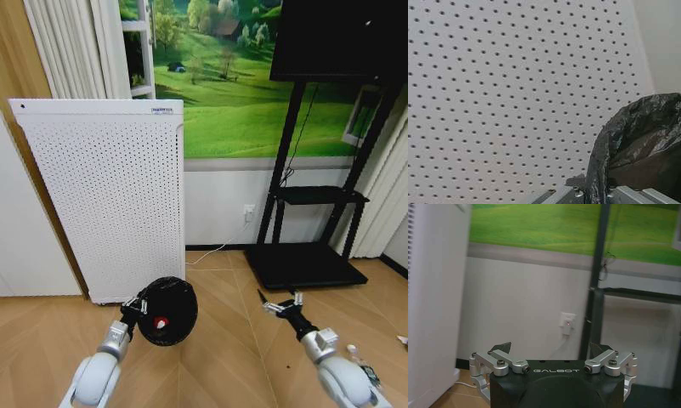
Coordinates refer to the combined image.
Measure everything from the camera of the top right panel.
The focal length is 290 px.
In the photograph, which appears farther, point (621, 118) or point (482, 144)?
point (482, 144)

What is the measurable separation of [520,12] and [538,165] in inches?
9.03

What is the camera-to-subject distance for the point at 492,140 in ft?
1.458

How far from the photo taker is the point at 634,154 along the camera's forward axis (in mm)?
237

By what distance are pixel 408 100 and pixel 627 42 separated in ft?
1.088

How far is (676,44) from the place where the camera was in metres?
1.001

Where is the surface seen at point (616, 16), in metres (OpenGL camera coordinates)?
(0.109, 0.130, -0.439)

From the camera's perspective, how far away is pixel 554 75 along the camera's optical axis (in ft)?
1.446

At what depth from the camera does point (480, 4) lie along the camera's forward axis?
1.376 ft

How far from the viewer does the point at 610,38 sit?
44.2 cm

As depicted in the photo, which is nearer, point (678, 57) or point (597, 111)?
point (597, 111)

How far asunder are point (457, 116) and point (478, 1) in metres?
0.164

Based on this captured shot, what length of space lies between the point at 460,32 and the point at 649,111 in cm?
29.1

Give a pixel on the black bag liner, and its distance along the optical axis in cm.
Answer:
(663, 130), 24.7 cm

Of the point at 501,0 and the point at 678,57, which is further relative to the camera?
the point at 678,57

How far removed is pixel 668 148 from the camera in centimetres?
23.7

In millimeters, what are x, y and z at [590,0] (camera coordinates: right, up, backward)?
(68, 150, -432)

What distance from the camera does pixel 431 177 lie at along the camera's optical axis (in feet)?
1.458
